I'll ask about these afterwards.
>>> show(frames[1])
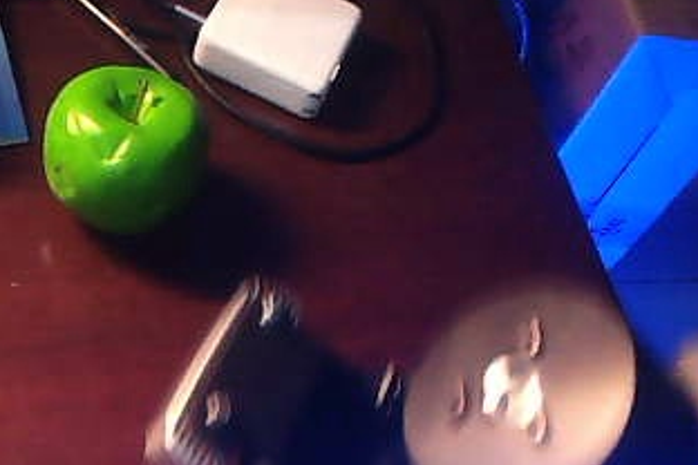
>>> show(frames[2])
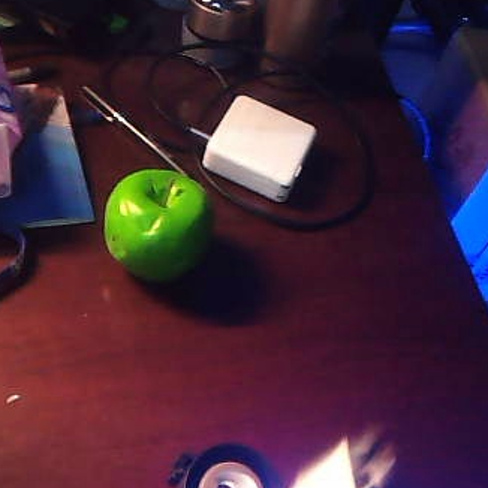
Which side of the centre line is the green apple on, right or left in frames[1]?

Left.

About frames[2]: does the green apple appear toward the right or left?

Left.

